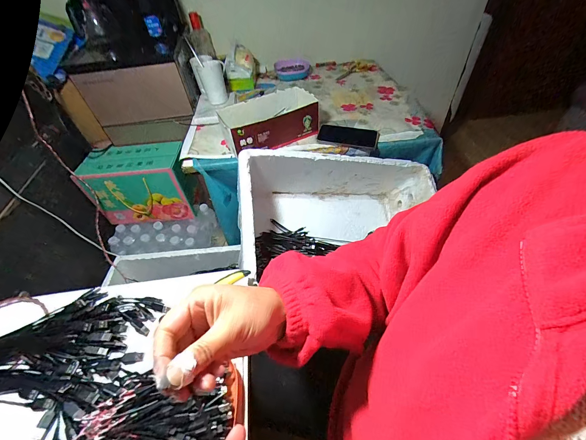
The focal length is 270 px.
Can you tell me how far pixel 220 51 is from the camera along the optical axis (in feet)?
3.185

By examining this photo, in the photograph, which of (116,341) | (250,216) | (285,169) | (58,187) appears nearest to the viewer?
(116,341)

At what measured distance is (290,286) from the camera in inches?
10.64

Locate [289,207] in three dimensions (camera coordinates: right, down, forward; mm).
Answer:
(-11, -39, 837)

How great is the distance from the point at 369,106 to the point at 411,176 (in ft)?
0.925

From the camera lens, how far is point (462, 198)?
229 millimetres

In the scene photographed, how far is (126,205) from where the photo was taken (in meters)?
0.946

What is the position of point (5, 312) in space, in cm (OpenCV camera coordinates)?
(-53.4, 17.1, 50.3)

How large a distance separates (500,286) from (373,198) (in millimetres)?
727

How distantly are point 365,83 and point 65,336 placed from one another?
111.4 cm

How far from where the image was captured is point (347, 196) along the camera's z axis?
875 millimetres

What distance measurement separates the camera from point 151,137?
92.6cm

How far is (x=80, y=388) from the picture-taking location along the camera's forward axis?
15.71 inches

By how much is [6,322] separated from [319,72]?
1.120 meters

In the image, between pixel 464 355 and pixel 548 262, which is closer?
pixel 548 262

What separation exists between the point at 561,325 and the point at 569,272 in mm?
29

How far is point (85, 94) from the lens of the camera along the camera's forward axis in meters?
0.815

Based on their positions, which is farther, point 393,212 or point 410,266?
point 393,212

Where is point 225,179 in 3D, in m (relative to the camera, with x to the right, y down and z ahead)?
(-0.192, -0.117, 0.774)

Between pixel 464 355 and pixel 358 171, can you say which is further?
pixel 358 171

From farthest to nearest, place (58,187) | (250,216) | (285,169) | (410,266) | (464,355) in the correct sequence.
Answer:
(58,187) → (285,169) → (250,216) → (410,266) → (464,355)

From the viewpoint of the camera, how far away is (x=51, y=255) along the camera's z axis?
2.376 ft

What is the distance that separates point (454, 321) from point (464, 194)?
104 mm
